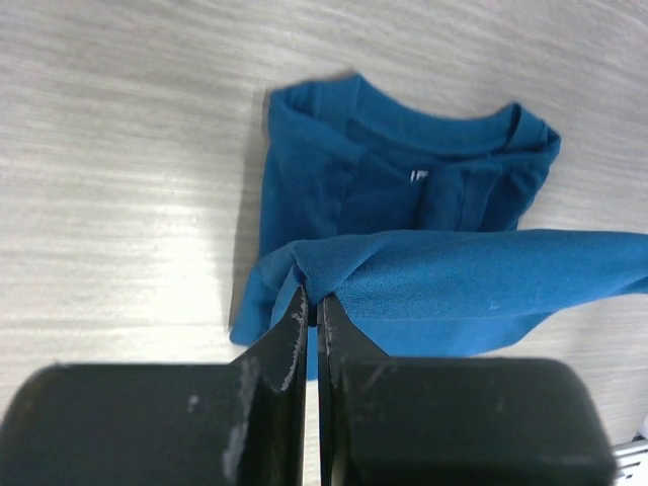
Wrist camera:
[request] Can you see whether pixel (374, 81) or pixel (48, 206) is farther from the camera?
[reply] pixel (374, 81)
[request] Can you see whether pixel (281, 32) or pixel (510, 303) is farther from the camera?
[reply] pixel (281, 32)
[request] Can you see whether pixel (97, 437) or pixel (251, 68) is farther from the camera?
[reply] pixel (251, 68)
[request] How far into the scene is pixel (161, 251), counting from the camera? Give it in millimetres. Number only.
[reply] 250
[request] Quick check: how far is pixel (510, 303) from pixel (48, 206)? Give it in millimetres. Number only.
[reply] 247
